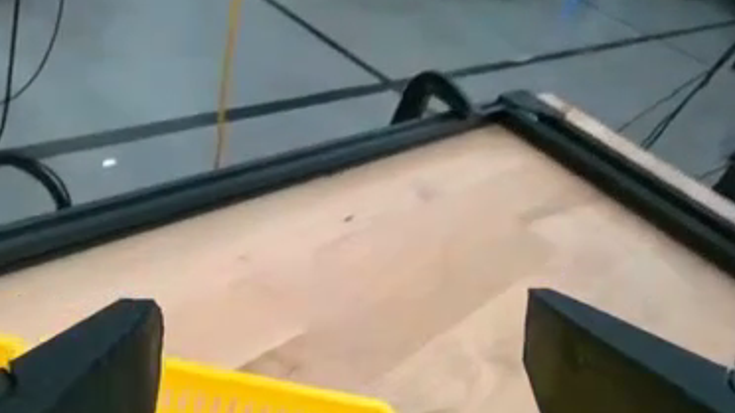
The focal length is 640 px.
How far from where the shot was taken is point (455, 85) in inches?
26.14

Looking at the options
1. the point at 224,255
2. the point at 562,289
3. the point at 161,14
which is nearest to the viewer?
the point at 224,255

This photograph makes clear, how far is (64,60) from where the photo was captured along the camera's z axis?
213.5cm

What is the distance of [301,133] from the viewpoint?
229.1 centimetres

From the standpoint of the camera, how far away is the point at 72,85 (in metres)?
2.021

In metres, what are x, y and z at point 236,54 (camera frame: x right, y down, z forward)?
(-0.552, -0.636, 2.619)

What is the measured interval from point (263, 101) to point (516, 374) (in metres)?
2.073

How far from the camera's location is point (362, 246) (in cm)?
46.2

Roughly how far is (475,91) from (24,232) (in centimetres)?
297.9

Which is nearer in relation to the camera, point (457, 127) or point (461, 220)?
point (461, 220)

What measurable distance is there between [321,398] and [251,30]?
2.777m

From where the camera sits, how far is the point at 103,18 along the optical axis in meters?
2.480

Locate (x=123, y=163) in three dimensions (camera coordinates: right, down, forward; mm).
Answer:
(-721, -129, 1812)

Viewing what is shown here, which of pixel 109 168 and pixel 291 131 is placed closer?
pixel 109 168

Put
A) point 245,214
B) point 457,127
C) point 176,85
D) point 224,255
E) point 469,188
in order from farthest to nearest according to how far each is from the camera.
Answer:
point 176,85 > point 457,127 > point 469,188 > point 245,214 > point 224,255

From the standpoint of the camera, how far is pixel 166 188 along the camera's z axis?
401mm

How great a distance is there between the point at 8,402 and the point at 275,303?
1.063ft

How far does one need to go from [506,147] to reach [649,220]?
15.1 cm

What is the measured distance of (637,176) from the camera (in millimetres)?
702

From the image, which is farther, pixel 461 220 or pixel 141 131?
pixel 141 131

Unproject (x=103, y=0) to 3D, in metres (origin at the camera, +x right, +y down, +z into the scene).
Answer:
(-1.125, -0.879, 2.593)

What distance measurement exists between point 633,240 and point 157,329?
585mm

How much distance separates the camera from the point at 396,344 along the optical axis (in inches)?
15.55
